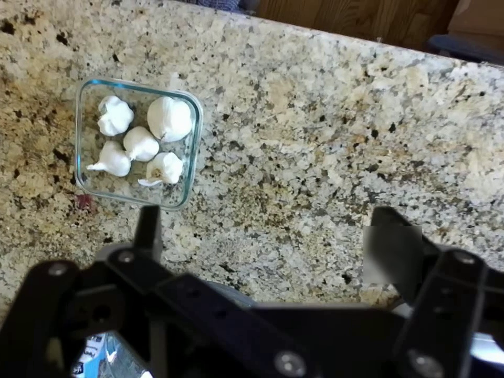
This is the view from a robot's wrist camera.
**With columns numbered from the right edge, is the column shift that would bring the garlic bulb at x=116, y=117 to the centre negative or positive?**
Negative

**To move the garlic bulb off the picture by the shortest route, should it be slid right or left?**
Left

